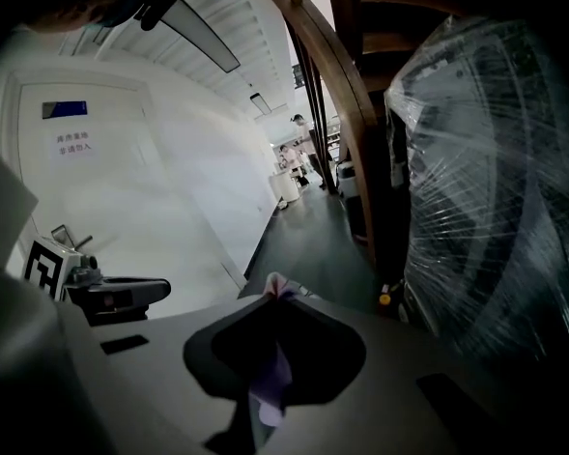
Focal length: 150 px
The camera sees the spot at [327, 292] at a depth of 0.98 meters.
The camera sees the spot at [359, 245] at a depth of 1.25 meters.
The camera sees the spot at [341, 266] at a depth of 1.14 meters.
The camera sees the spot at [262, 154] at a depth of 3.40 meters.
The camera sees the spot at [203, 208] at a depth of 1.14 meters.
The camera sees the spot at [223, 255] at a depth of 1.22 meters.
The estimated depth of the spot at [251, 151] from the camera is 2.72 meters.
